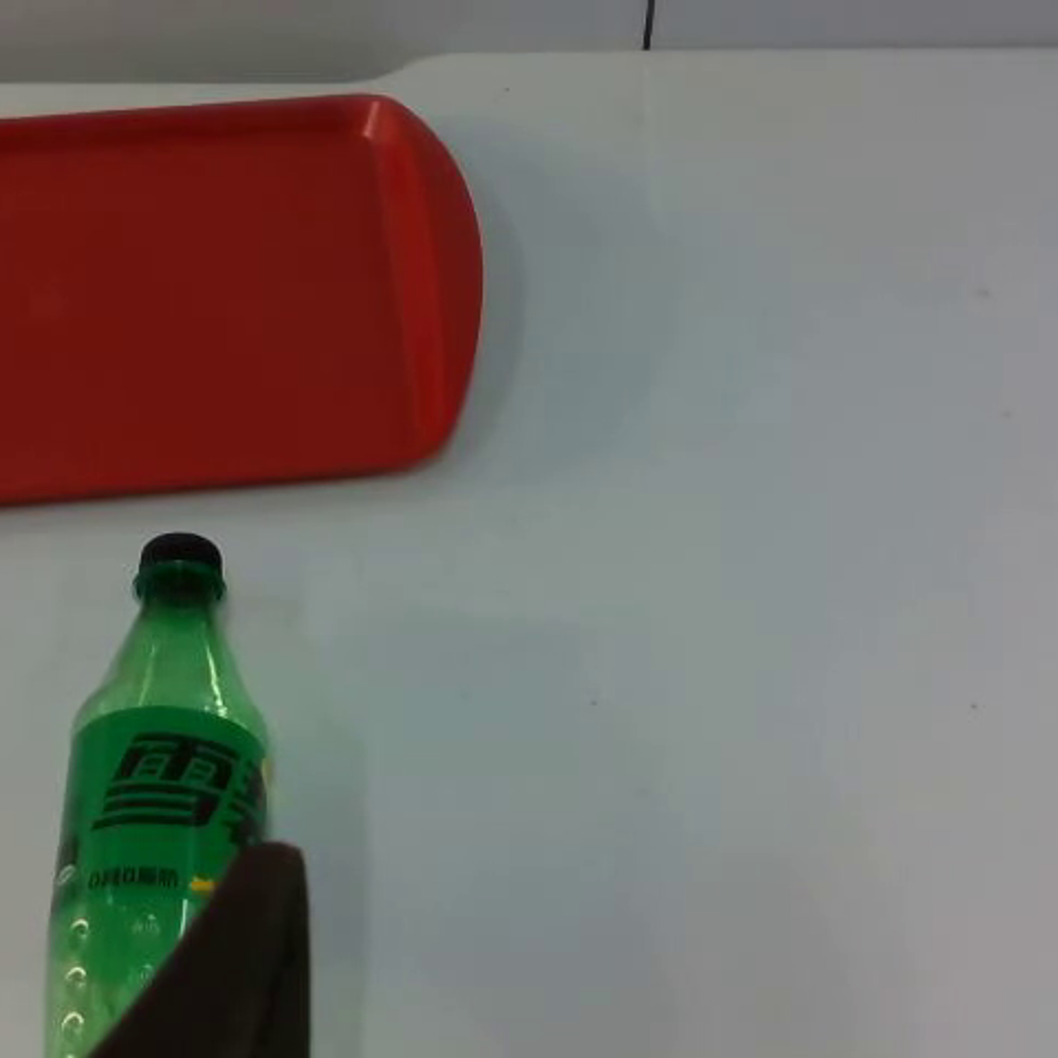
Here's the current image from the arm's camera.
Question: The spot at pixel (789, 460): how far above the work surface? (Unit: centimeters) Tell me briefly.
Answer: Its height is 0.0 cm.

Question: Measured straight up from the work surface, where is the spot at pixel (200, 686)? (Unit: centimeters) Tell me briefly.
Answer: Its height is 5.2 cm.

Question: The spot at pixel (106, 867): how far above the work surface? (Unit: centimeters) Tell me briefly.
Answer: Its height is 6.1 cm.

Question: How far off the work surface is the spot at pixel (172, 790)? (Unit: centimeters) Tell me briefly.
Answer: Its height is 5.9 cm.

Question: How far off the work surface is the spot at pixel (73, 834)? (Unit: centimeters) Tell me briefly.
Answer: It's 5.3 cm up.

